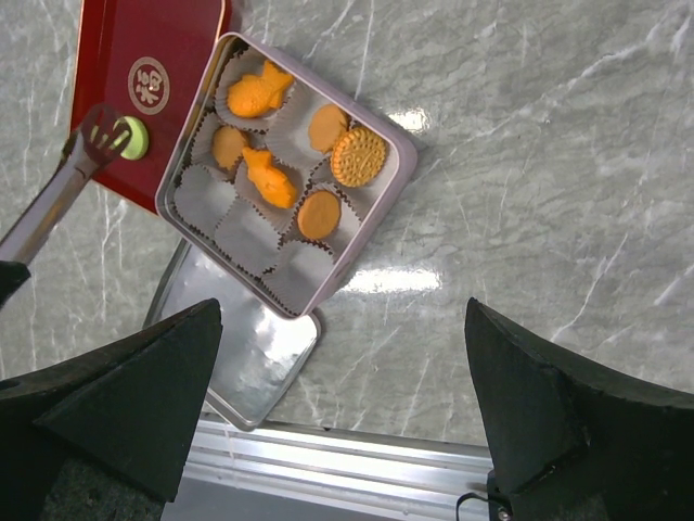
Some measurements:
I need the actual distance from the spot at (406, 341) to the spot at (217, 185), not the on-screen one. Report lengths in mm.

Around 236 mm.

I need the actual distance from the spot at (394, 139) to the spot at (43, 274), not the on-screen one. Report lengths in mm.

Around 535 mm.

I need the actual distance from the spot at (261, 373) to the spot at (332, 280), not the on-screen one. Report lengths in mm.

Around 174 mm.

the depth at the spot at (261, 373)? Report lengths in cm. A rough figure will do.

Around 47 cm.

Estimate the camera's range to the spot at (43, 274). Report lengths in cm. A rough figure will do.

Around 58 cm.

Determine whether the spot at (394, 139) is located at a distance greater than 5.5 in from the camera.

Yes.

